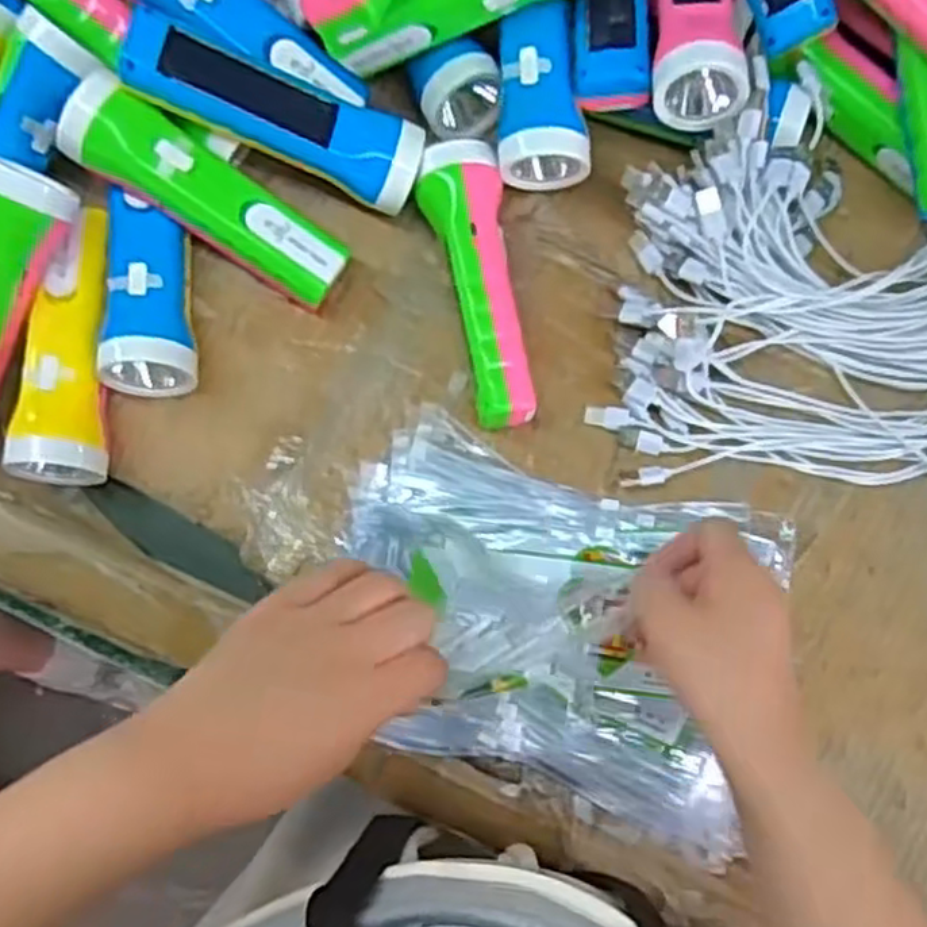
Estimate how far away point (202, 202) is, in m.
0.516
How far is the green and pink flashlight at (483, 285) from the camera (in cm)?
54.5
